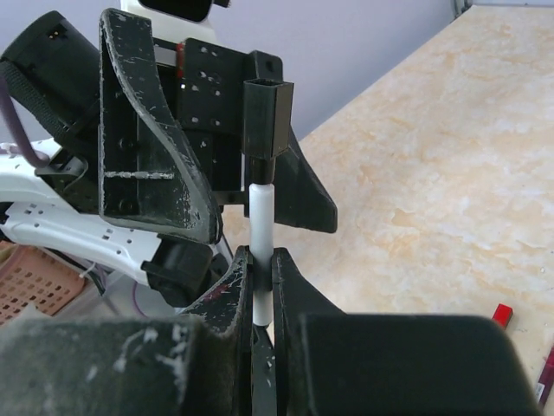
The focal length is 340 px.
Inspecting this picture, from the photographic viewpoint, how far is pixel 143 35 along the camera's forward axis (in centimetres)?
15.7

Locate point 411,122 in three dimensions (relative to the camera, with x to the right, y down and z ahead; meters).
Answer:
(0.231, -0.151, 0.579)

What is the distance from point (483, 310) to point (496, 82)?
0.388 m

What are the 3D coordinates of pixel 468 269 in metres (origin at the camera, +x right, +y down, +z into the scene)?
(0.215, 0.066, 0.377)

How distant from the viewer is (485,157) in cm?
45.9

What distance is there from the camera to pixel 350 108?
2.307ft

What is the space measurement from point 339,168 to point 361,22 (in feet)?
1.126

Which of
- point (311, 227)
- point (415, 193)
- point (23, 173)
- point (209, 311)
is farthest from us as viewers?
point (415, 193)

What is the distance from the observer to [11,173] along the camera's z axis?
1.101ft

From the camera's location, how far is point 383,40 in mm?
743

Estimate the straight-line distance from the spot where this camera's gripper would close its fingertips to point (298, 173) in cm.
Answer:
4.6

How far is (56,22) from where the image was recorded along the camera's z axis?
0.208 m

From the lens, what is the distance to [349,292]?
0.437 meters

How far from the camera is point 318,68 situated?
0.723 m

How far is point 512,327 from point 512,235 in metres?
0.107

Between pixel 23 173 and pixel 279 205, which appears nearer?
pixel 279 205

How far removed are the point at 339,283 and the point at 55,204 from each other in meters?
0.369

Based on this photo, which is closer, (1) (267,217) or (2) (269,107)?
(2) (269,107)

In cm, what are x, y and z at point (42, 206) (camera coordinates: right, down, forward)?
(-29.6, -0.5, 42.5)

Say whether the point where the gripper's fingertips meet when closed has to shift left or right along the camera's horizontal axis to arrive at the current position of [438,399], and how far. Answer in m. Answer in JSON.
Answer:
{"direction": "right", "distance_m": 0.018}

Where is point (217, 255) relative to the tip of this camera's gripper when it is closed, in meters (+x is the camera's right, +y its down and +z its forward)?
(-0.103, 0.060, 0.462)

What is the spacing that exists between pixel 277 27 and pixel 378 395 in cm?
72.4

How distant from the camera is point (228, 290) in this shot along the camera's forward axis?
0.327 ft

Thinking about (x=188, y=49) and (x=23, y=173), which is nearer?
(x=188, y=49)

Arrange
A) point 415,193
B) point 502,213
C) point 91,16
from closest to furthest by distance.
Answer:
point 502,213 < point 415,193 < point 91,16

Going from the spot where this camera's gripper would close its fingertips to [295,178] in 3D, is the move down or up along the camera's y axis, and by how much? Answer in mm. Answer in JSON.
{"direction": "up", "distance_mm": 37}

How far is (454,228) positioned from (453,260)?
0.046m
